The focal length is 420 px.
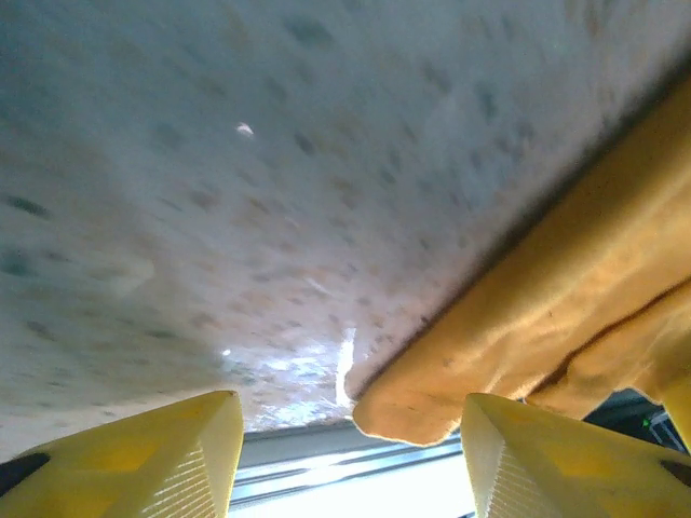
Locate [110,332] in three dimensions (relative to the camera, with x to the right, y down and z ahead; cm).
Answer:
(-4.2, 1.3, 7.5)

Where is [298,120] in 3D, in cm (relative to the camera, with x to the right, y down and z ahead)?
(-0.6, -1.8, 5.4)

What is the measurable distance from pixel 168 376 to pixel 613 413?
0.391 metres

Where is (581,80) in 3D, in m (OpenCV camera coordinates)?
(0.037, -0.028, 0.065)

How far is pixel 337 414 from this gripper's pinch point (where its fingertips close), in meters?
0.059

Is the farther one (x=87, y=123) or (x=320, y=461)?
(x=320, y=461)

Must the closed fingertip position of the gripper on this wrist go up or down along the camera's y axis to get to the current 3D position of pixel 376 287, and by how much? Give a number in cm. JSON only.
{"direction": "up", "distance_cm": 2.8}

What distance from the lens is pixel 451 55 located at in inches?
2.14

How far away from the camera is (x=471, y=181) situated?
7.5 cm

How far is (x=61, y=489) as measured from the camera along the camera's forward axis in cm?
5.8

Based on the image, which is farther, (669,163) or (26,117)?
(669,163)

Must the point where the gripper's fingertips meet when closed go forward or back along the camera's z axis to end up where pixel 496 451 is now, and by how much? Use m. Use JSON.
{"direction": "back", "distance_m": 0.019}

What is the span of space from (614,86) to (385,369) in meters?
0.092

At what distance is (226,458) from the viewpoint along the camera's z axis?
0.276 ft

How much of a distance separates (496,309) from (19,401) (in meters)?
0.104

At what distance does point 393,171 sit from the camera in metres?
0.067

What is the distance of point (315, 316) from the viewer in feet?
0.305

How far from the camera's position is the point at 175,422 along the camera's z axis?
7.4cm

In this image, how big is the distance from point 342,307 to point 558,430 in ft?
0.154

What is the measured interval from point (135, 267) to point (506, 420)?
0.225ft

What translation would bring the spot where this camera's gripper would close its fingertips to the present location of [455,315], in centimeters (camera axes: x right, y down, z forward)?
(2.7, -1.9, 1.6)

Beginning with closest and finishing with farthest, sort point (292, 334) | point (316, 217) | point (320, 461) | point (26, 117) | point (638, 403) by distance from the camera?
point (26, 117)
point (316, 217)
point (292, 334)
point (320, 461)
point (638, 403)

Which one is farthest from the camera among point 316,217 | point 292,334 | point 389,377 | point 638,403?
point 638,403

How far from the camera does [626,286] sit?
12.7 centimetres

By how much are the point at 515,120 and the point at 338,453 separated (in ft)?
0.515

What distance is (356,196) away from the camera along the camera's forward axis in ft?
0.225

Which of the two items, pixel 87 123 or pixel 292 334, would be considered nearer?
pixel 87 123
